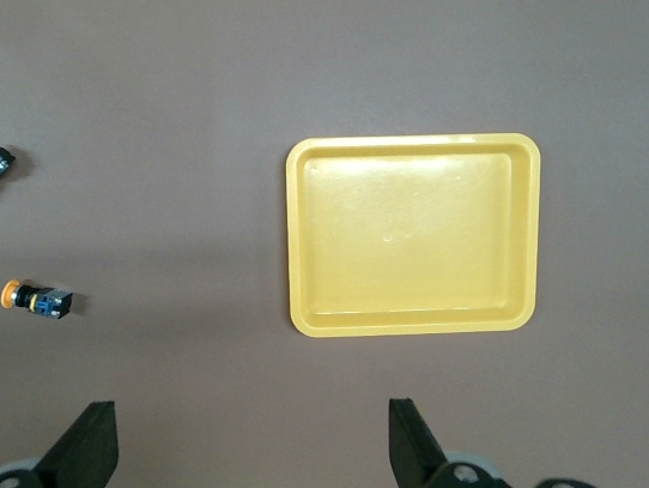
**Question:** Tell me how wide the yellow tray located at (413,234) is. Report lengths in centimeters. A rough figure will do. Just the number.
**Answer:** 33

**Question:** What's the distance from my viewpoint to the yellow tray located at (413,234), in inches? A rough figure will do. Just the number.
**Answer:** 25

